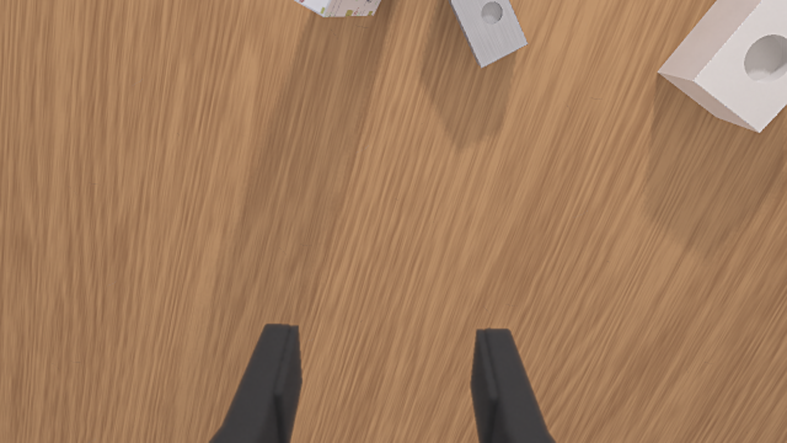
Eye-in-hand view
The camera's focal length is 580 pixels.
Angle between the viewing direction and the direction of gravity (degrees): 20
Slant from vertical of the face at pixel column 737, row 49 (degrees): 90
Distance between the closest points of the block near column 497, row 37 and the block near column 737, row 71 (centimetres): 11.6
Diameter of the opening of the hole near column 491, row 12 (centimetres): 1.5
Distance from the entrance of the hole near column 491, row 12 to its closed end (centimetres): 0.6
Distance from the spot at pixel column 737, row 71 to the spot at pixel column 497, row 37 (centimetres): 16.9
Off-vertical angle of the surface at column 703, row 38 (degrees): 0
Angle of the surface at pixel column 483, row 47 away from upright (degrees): 90
